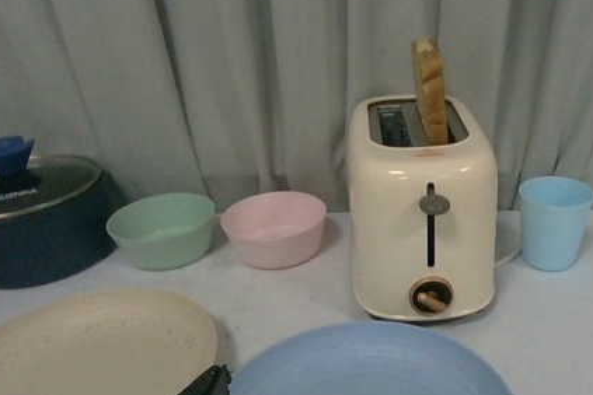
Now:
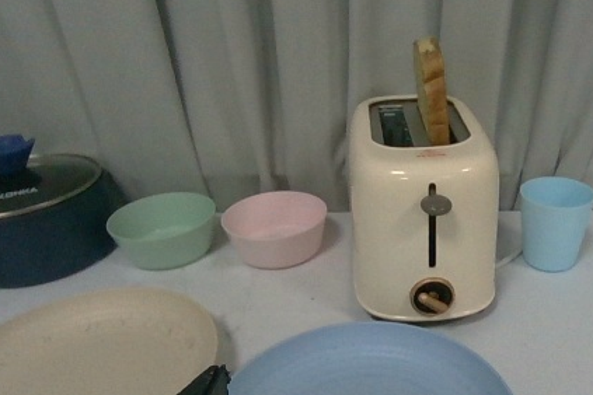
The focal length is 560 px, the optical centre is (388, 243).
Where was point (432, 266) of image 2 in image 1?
[431, 266]
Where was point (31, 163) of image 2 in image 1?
[31, 164]
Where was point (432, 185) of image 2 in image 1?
[430, 185]
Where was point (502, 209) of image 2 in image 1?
[501, 208]
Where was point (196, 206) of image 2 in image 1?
[196, 207]
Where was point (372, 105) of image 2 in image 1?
[371, 106]
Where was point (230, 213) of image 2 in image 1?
[230, 214]
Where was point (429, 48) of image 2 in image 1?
[427, 48]
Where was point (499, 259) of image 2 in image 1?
[498, 259]
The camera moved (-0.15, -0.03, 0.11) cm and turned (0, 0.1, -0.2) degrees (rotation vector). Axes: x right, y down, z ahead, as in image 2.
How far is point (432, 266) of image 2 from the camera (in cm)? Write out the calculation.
Match in image 1: (431, 266)
Lens distortion: small
Corrected for the turn = (431, 266) rotated by (0, -0.1, 0.2) degrees = (430, 266)
Shift in x = 430 - 432 = -2 px, too small to triangulate
Estimated depth ≈ 47.8 cm
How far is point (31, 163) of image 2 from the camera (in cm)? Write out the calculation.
Match in image 1: (31, 164)
Lens distortion: small
Corrected for the turn = (31, 164) rotated by (0, -0.1, 0.2) degrees = (30, 163)
Shift in x = 30 - 31 = -1 px, too small to triangulate
Estimated depth ≈ 64.0 cm
